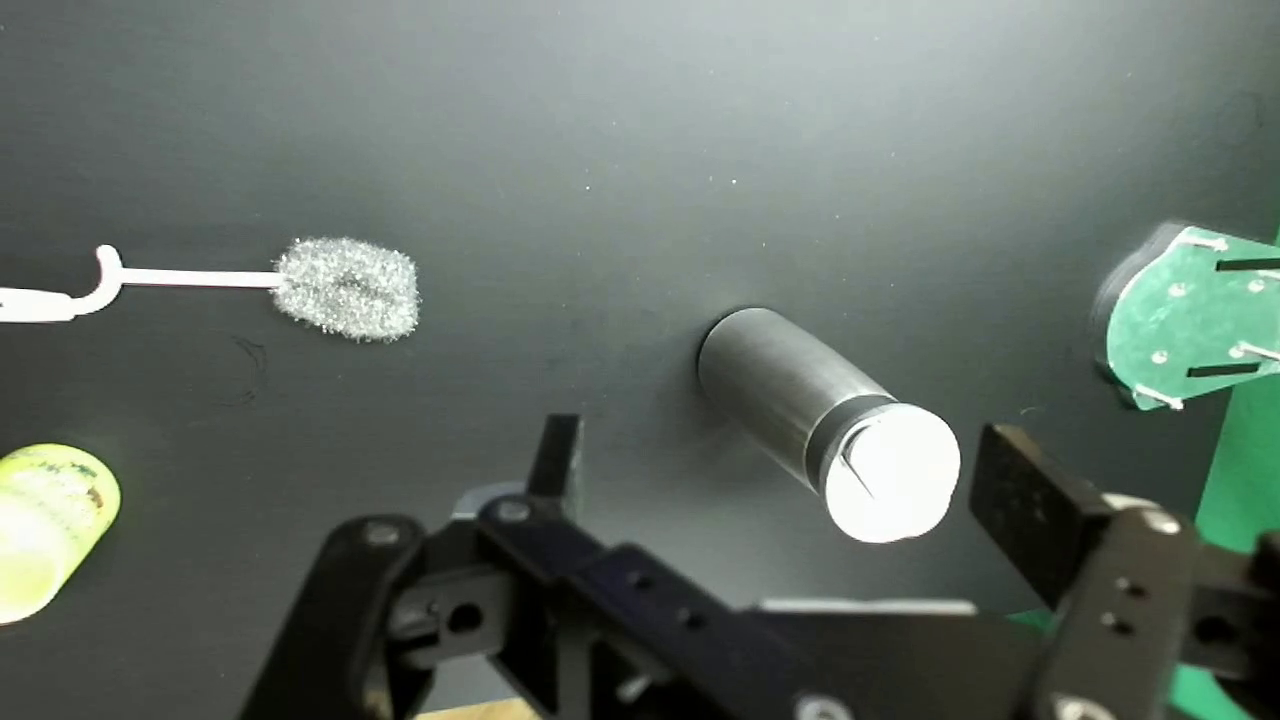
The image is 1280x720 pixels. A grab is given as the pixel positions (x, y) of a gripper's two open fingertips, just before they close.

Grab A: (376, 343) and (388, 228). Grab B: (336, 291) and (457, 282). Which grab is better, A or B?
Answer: A

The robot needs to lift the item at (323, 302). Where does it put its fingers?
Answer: [[347, 224], [349, 338]]

